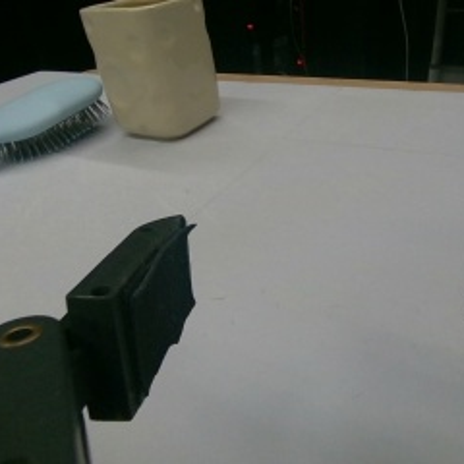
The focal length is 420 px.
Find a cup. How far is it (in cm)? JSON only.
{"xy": [147, 39], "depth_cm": 32.0}
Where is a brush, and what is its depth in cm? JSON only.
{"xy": [55, 115], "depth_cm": 36.1}
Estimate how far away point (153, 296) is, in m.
0.078
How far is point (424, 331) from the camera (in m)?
0.177
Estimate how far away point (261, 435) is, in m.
0.145
